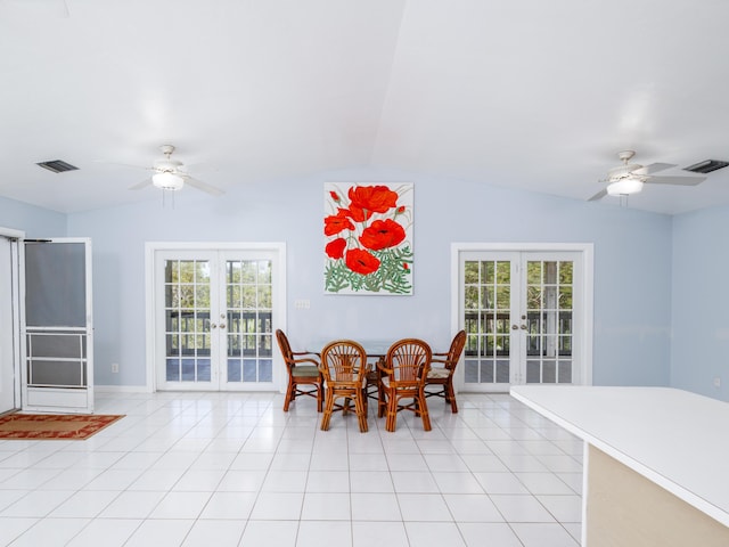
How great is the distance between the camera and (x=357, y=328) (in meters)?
5.02

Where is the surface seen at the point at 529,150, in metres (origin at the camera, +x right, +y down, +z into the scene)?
(1.57, -1.17, 3.80)

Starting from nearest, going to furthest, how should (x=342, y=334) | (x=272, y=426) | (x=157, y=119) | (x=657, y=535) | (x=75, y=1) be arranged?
1. (x=657, y=535)
2. (x=75, y=1)
3. (x=157, y=119)
4. (x=272, y=426)
5. (x=342, y=334)

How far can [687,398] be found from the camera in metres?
1.88

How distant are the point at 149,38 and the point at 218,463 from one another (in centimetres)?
292

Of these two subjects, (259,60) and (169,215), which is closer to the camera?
(259,60)

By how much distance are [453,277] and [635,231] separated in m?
2.37

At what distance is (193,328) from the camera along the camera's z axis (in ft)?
17.0

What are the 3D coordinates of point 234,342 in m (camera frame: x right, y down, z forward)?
(-1.70, 0.90, 5.19)

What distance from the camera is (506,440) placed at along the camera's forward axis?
11.9 feet

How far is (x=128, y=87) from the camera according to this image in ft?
8.36

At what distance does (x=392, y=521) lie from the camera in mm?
2361

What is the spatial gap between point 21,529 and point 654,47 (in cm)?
442

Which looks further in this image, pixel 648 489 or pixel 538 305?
pixel 538 305

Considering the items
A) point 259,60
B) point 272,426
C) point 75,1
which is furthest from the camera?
point 272,426

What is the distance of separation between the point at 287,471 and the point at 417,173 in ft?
12.0

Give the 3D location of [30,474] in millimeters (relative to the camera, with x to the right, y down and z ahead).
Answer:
(-2473, 1487, 2943)

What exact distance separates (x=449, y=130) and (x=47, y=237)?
4820mm

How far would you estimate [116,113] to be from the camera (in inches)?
113

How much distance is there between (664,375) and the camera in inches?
198

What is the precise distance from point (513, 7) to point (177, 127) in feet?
8.45

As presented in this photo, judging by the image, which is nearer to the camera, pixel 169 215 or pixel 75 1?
pixel 75 1

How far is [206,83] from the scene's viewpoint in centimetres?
266
